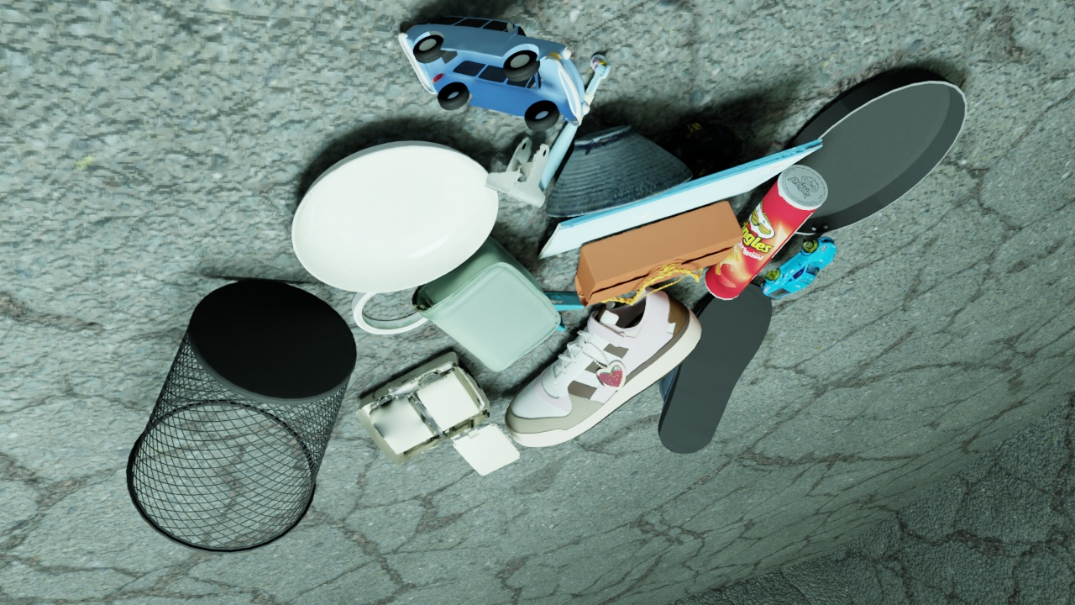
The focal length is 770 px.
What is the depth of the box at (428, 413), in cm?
96.3
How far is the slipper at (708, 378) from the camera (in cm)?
108.7
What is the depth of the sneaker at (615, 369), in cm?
98.6
